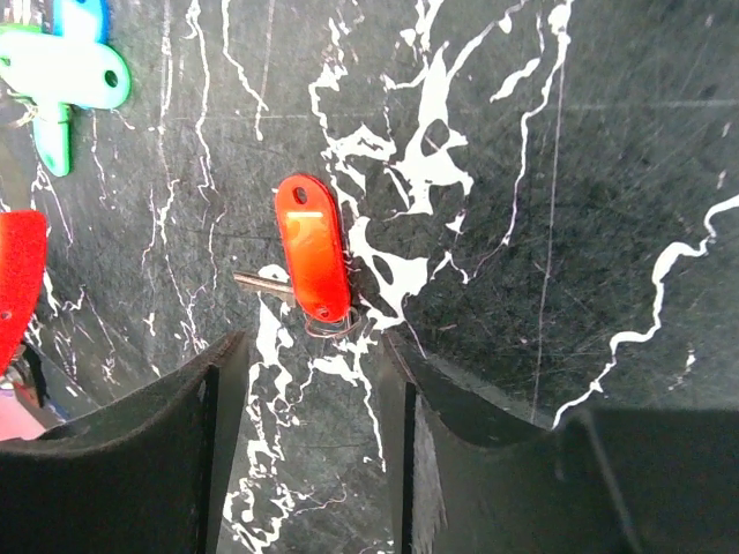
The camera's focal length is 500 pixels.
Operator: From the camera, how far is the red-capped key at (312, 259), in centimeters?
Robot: I'd say 15.8 cm.
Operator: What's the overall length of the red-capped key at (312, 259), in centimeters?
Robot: It comes to about 5.0 cm.
